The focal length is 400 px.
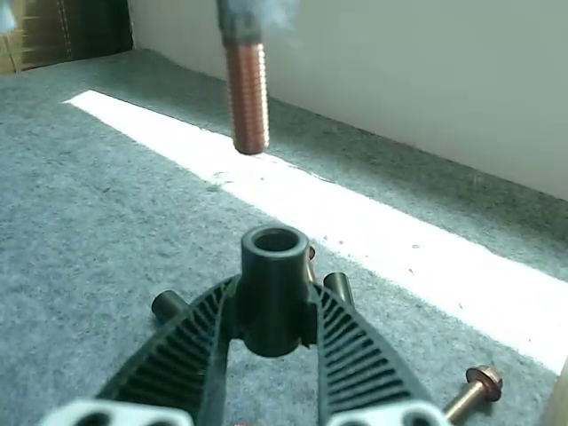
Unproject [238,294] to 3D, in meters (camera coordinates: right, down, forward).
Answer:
(-0.016, 0.024, 0.118)

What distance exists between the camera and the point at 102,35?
2.194 feet

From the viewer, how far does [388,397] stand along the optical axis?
8.0cm

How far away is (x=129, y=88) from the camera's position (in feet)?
1.845

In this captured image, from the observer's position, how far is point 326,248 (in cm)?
32.1

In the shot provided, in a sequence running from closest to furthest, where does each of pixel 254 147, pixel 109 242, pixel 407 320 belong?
1. pixel 254 147
2. pixel 407 320
3. pixel 109 242

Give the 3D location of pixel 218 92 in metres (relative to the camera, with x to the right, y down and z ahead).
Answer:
(-0.108, -0.174, 0.575)

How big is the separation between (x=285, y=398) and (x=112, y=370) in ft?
0.319

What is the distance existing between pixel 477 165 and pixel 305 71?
0.804 ft

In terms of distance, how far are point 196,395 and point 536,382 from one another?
0.778ft

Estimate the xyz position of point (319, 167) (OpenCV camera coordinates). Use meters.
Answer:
(0.027, -0.050, 0.426)

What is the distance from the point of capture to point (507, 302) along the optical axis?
0.290 meters

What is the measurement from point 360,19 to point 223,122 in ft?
0.653

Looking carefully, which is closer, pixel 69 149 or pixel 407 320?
pixel 407 320

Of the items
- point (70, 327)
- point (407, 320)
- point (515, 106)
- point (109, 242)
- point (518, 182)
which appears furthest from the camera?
point (518, 182)

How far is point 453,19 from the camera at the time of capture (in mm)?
399

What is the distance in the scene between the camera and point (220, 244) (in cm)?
31.5

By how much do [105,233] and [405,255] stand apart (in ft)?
0.781

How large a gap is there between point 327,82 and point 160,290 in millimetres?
356

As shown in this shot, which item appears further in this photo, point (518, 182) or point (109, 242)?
point (518, 182)

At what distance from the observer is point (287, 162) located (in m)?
0.428

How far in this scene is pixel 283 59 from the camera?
1.775ft

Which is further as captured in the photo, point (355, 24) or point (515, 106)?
point (355, 24)
